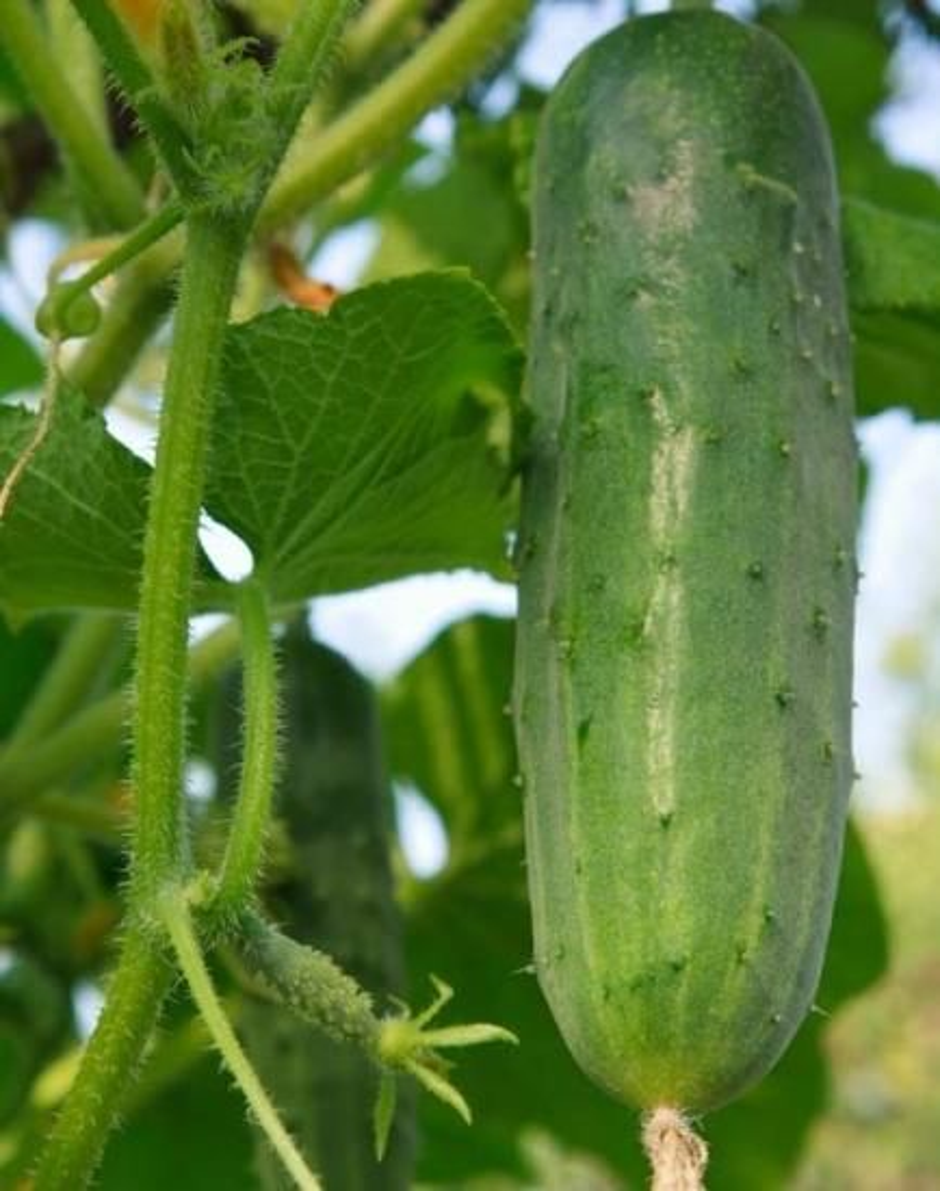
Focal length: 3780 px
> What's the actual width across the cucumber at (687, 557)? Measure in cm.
I'd say 4.3 cm.
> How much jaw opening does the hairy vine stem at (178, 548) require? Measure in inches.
0.2 in or so.
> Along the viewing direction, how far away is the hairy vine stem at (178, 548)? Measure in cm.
Roughly 46.6 cm from the viewpoint.
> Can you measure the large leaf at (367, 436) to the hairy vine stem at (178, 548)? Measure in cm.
~7.1 cm
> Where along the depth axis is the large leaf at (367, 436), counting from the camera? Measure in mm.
It's 532 mm away.
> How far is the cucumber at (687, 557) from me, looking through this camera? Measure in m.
It's 0.494 m away.
